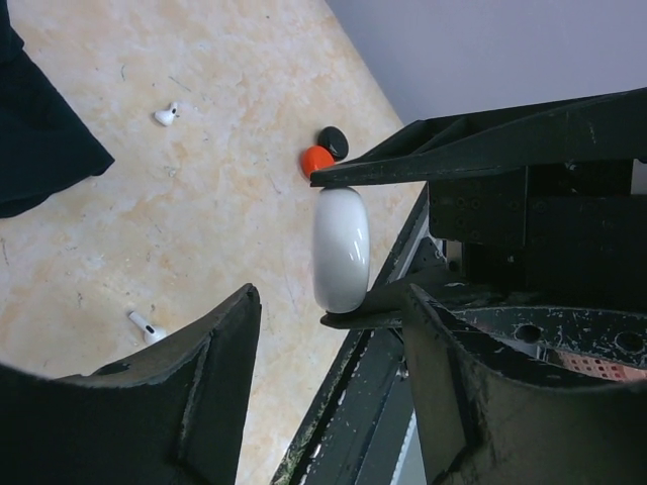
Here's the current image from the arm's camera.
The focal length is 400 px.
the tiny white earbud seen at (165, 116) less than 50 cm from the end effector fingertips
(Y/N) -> Y
